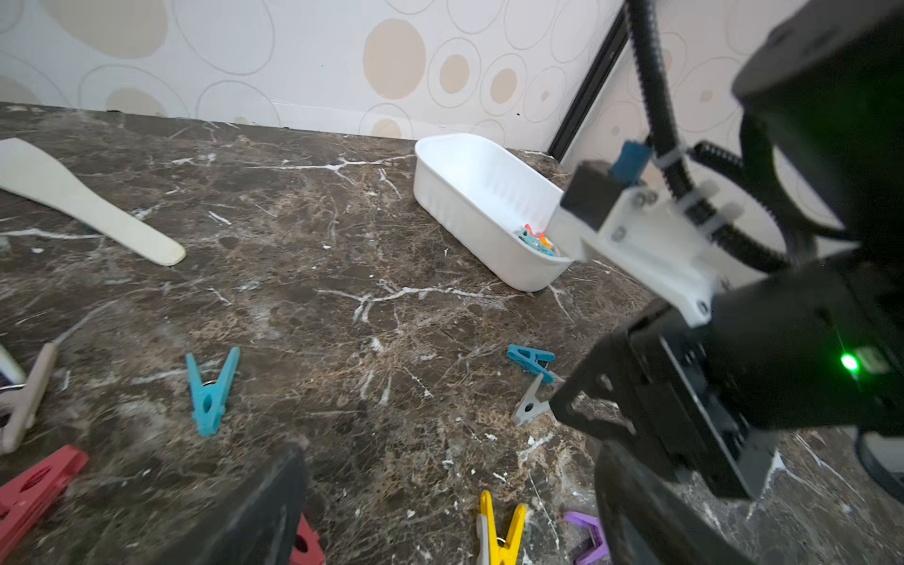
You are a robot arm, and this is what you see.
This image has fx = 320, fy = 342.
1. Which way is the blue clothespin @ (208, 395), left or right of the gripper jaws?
left
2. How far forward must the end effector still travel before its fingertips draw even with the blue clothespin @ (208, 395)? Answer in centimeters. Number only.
8.9
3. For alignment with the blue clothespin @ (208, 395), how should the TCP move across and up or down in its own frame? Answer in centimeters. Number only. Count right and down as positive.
(-15.4, 6.6)
